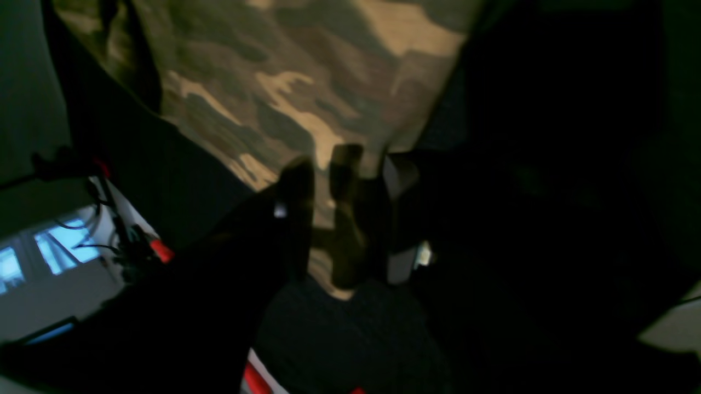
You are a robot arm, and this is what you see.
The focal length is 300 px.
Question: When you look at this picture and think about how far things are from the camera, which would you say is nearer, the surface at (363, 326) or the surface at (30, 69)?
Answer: the surface at (363, 326)

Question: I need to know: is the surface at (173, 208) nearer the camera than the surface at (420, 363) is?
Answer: no

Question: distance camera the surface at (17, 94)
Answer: roughly 50.5 centimeters

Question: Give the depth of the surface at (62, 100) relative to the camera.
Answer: roughly 55.1 centimeters

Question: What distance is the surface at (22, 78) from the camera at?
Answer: roughly 50.0 centimeters

